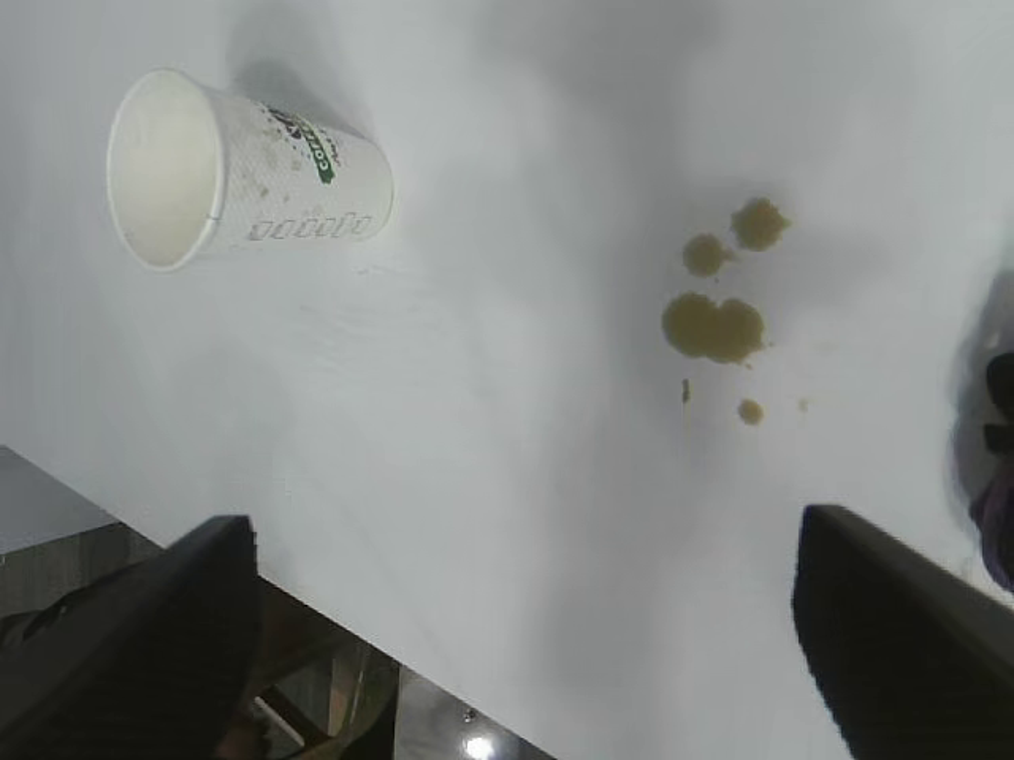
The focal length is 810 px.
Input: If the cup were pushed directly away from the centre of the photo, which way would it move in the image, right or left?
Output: Left.
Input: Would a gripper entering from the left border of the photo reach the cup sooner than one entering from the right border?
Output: Yes.
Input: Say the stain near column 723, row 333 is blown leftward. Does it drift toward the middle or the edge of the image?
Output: The middle.
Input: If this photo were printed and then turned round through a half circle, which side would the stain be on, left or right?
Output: Left.
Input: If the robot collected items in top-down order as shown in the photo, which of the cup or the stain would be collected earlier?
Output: The cup.
